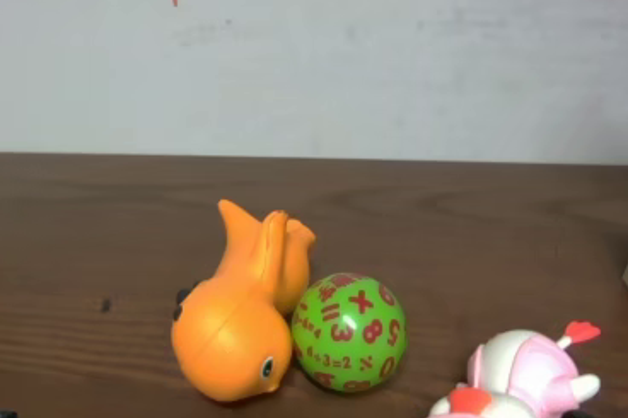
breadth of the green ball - 0.062m
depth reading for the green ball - 0.296m
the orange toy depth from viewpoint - 0.295m
